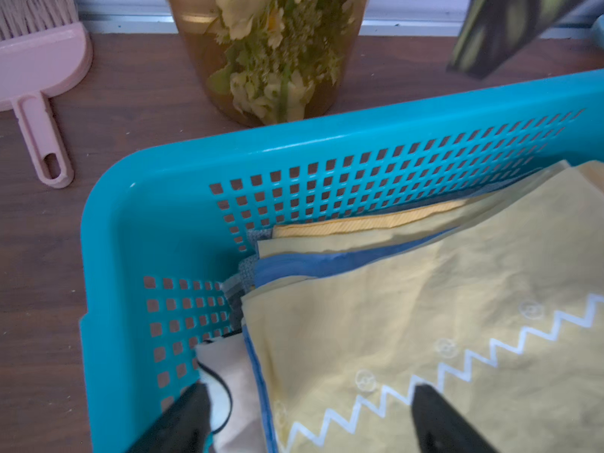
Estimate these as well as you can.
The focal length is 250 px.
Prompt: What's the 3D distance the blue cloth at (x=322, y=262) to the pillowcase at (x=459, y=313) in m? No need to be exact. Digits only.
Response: 0.09

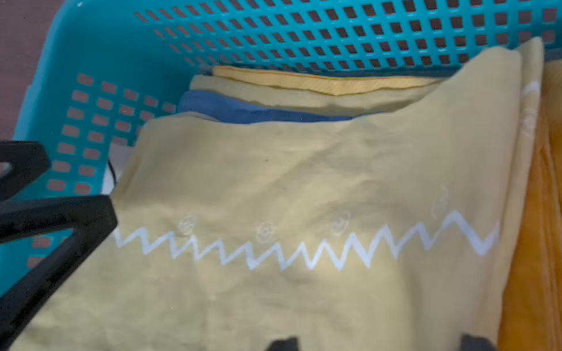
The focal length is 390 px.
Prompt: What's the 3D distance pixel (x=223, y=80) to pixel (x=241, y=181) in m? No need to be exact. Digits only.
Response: 0.09

